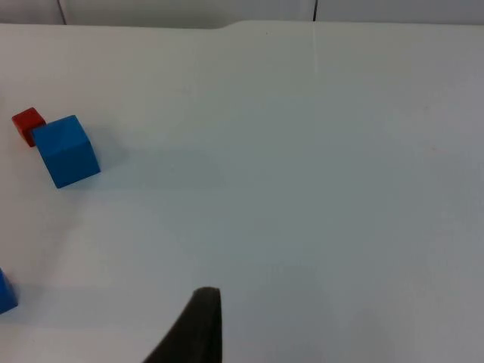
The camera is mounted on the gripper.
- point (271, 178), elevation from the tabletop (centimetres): 0.0
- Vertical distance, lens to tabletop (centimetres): 38.1
